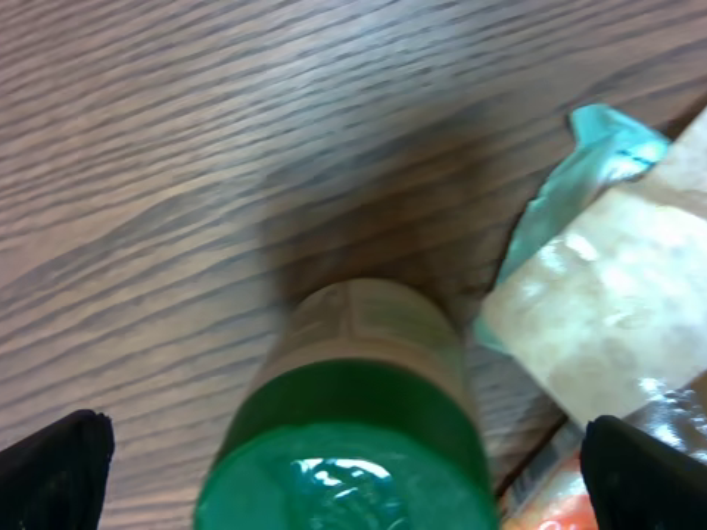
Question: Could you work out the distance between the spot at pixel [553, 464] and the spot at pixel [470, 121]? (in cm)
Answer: 12.3

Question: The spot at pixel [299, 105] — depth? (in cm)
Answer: 15.3

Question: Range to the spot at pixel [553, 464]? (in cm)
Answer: 16.9

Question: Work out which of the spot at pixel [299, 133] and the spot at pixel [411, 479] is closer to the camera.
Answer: spot at pixel [411, 479]

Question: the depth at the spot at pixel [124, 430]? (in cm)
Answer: 20.0

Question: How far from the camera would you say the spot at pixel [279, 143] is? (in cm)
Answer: 15.7

